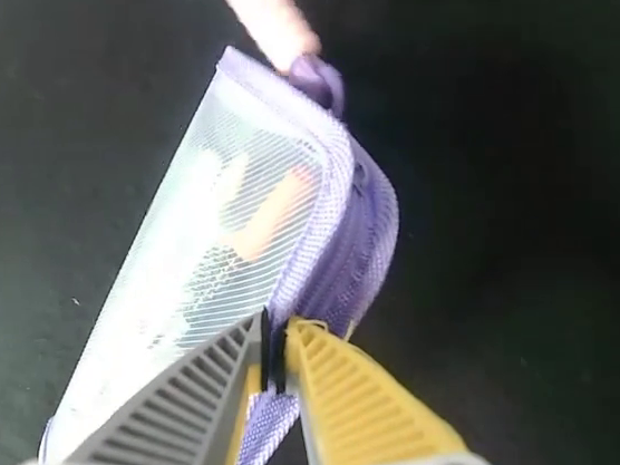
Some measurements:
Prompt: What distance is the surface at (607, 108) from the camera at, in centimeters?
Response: Looks like 15 cm.

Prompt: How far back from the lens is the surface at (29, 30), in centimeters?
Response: That's 35 cm.

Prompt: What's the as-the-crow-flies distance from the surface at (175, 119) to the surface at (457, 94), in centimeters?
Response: Looks like 15 cm.

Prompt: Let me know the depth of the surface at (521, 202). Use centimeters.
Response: It's 16 cm away.

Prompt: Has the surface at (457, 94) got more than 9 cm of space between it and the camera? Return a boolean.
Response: true

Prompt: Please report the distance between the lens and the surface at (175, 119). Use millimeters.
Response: I'd estimate 256 mm.

